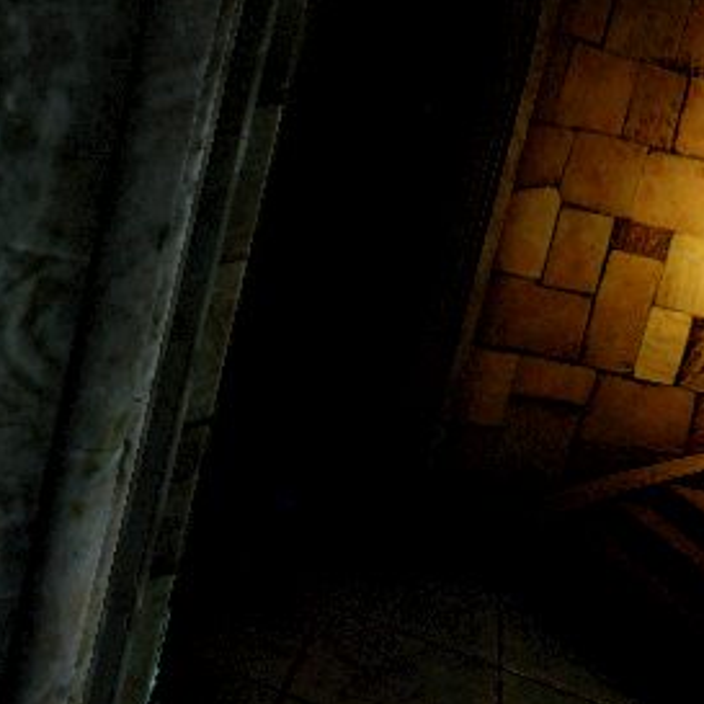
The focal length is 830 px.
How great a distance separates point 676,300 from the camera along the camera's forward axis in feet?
24.5

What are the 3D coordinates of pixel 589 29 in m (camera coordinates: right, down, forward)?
(1.82, -2.55, 6.55)

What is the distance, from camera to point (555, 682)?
18.2ft

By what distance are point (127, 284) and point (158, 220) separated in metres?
0.07

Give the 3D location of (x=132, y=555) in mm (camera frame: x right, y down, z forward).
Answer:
(-497, 446, 1849)

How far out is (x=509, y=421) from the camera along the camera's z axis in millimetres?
7242

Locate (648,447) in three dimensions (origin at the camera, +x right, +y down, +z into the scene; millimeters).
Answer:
(2501, 765, 7729)

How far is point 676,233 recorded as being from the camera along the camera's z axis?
24.1 ft

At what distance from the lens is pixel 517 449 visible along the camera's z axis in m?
7.36

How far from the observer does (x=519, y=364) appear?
7.13 meters

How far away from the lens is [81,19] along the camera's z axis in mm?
686

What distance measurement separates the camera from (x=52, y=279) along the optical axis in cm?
74

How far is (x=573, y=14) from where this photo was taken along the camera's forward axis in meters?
6.43

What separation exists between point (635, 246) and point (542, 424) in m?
1.68
